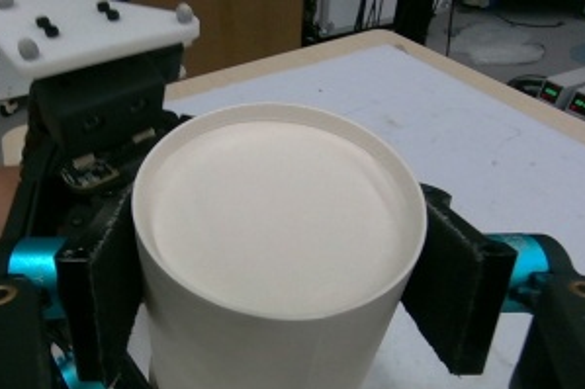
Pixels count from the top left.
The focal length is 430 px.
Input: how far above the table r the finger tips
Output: The drop is 16.3 cm.
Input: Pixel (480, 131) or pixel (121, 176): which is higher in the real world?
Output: It's pixel (121, 176).
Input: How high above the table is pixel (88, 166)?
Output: It's 15.3 cm up.
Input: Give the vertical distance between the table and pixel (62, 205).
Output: It's 14.3 cm up.
